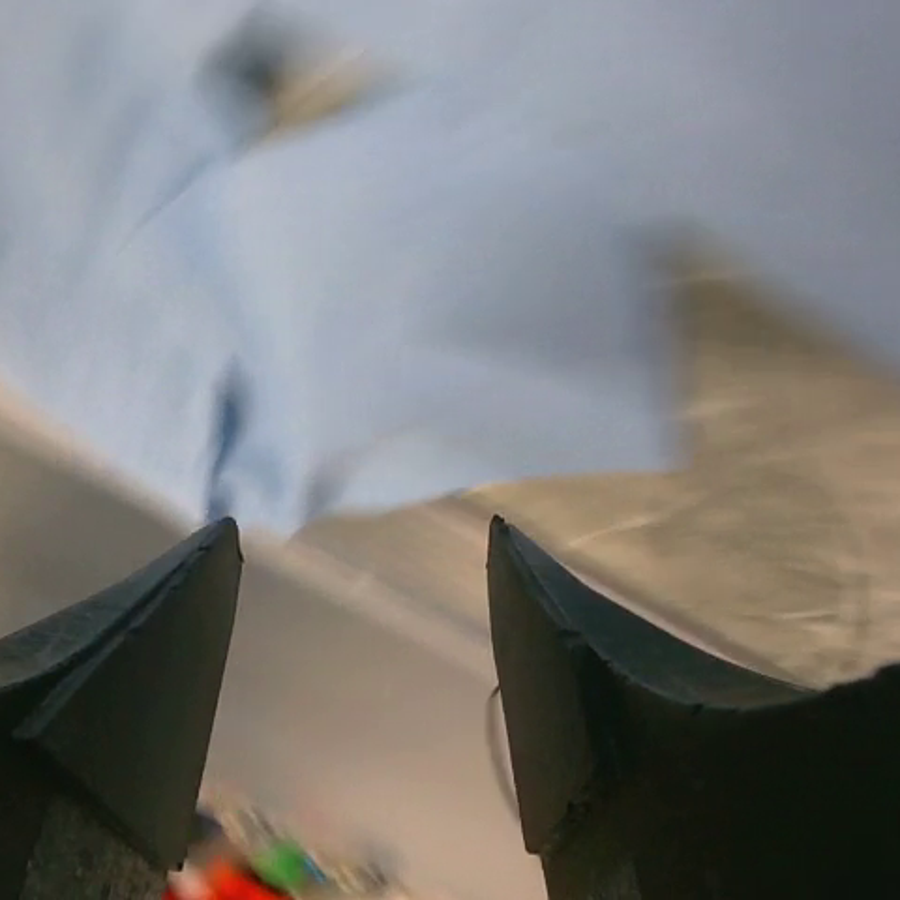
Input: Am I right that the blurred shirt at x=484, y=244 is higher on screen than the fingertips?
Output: yes
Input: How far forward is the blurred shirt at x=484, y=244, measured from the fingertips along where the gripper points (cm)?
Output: 7.6
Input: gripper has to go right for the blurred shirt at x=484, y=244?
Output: yes
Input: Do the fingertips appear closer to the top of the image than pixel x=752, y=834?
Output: yes
